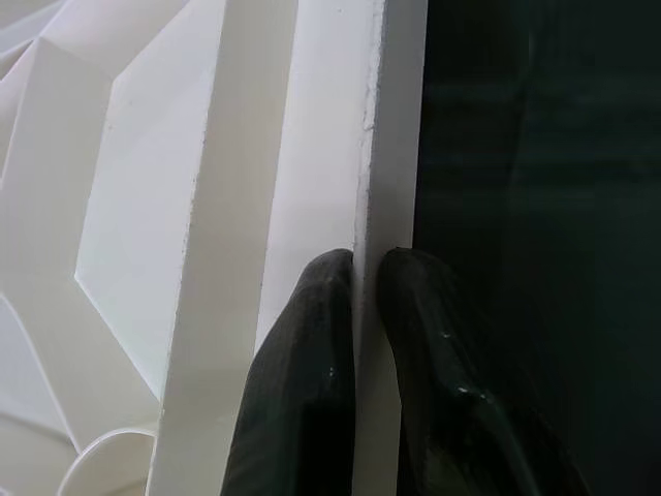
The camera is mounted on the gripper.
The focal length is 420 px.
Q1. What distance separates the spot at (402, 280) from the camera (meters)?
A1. 0.079 meters.

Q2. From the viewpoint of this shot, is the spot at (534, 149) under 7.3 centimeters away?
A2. No.

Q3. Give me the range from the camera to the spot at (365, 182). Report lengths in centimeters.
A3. 9.3 centimeters.

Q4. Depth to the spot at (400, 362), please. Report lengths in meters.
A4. 0.074 meters.

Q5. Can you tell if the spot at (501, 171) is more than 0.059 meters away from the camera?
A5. Yes.

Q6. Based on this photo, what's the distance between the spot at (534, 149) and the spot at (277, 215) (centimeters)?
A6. 8.3 centimeters.

